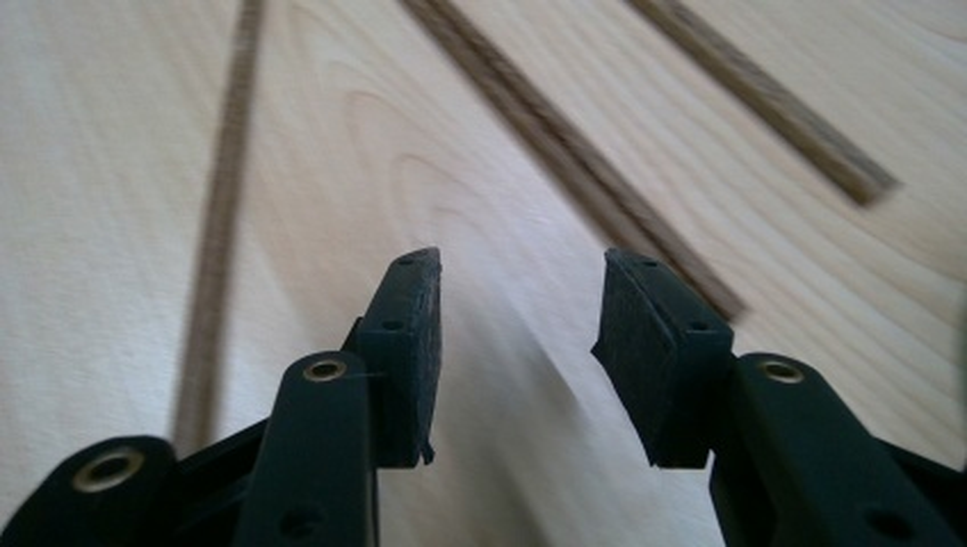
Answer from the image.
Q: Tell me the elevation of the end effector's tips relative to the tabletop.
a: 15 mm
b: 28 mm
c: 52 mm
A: a
